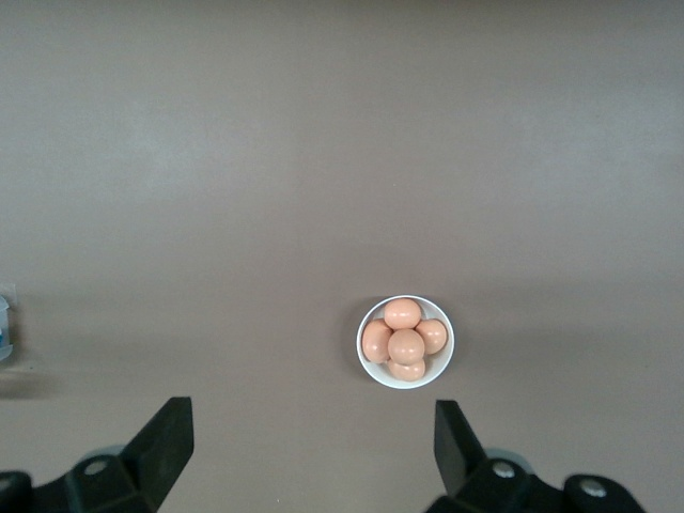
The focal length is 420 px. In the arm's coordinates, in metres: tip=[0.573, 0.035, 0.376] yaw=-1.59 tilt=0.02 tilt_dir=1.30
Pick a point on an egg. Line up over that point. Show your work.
Egg: pixel (402, 312)
Going straight down, the gripper lands at: (338, 271)
Offset right in the image ≈ 0.076 m
Offset up in the image ≈ -0.044 m
Image right, in the arm's axes = (cos(yaw), sin(yaw)) = (cos(-1.59), sin(-1.59)) = (-0.019, -1.000)
Image up, in the arm's axes = (-sin(yaw), cos(yaw)) = (1.000, -0.019)
Move = offset right × image right + offset up × image up = 0.076 × (-0.019, -1.000) + (-0.044) × (1.000, -0.019) = (-0.045, -0.075) m
Target = tip + move = (0.573, 0.035) + (-0.045, -0.075) = (0.528, -0.040) m
Distance to move = √((-0.045)² + (-0.075)²) = 0.087 m
Already lined up (within 0.02 m)? 0.087 ≥ 0.02, so no
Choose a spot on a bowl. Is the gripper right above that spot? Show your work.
Bowl: pixel (435, 363)
Going straight down, the gripper lands at: (338, 271)
Offset right in the image ≈ 0.119 m
Offset up in the image ≈ -0.113 m
Image right, in the arm's axes = (cos(yaw), sin(yaw)) = (cos(-1.59), sin(-1.59)) = (-0.019, -1.000)
Image up, in the arm's axes = (-sin(yaw), cos(yaw)) = (1.000, -0.019)
Move = offset right × image right + offset up × image up = 0.119 × (-0.019, -1.000) + (-0.113) × (1.000, -0.019) = (-0.115, -0.117) m
Target = tip + move = (0.573, 0.035) + (-0.115, -0.117) = (0.458, -0.082) m
Distance to move = √((-0.115)² + (-0.117)²) = 0.164 m
Lined up (within 0.02 m)? 0.164 ≥ 0.02, so no
